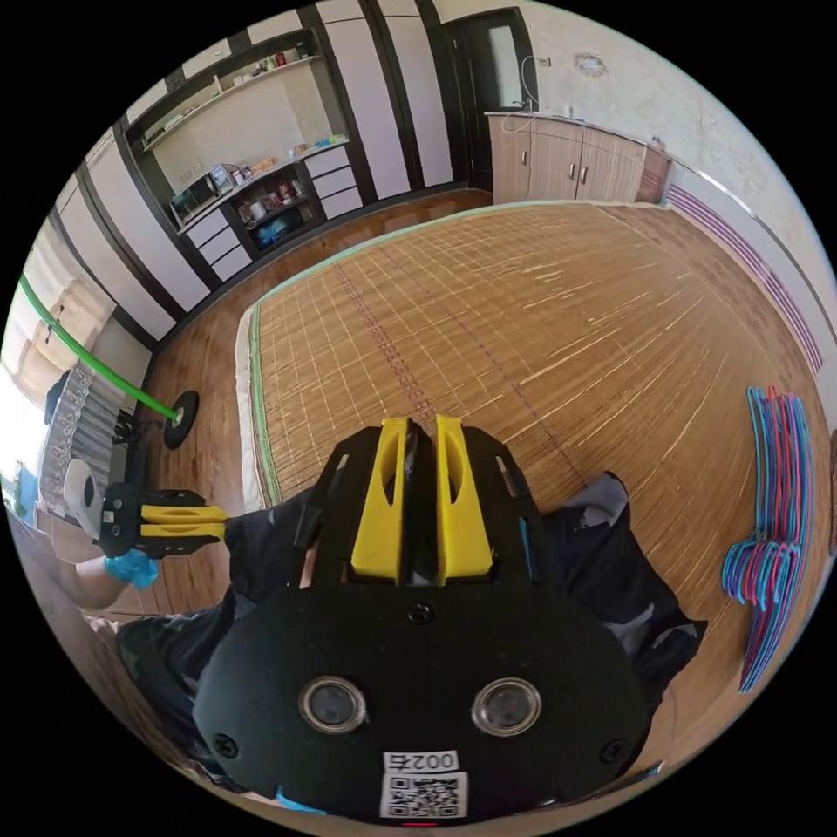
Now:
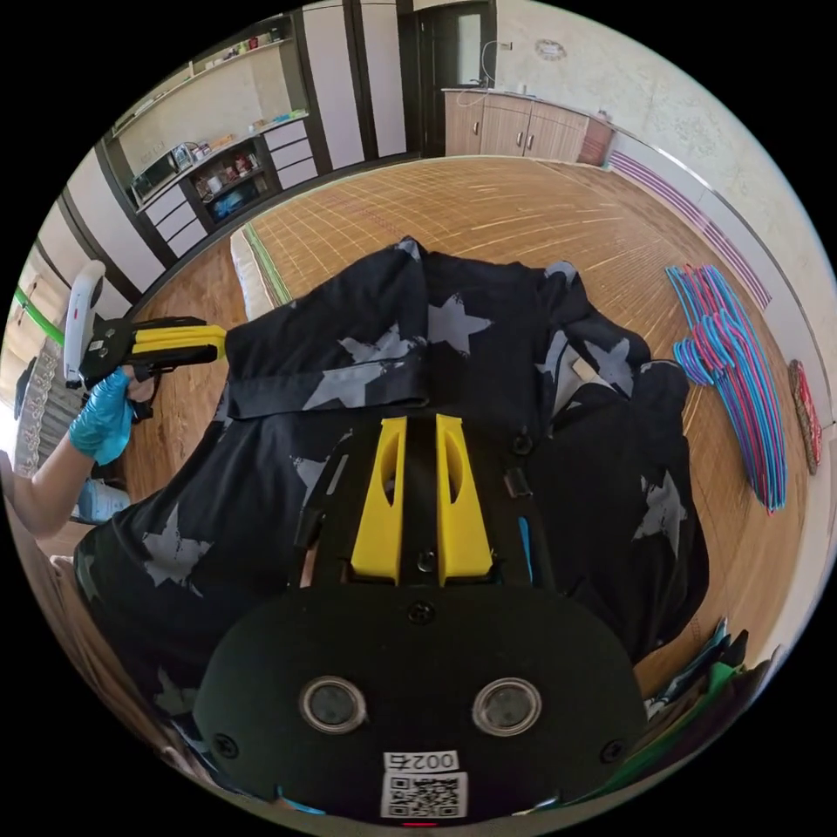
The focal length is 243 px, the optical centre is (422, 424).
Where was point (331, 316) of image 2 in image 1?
hidden
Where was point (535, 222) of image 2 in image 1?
[609, 353]
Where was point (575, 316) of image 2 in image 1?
[615, 590]
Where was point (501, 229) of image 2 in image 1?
[562, 381]
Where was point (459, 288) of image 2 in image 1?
hidden
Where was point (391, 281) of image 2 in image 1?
hidden
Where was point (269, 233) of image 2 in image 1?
[269, 341]
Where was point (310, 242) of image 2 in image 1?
[304, 387]
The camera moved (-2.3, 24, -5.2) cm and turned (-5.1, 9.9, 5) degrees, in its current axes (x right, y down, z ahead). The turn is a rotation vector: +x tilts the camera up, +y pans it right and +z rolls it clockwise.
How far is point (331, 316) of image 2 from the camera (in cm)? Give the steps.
In image 1: hidden, so can't triangulate
Depth ≈ 22.4 cm
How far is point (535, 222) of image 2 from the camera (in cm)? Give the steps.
In image 1: (609, 353)
Lens distortion: too large to triangulate
Depth ≈ 33.6 cm
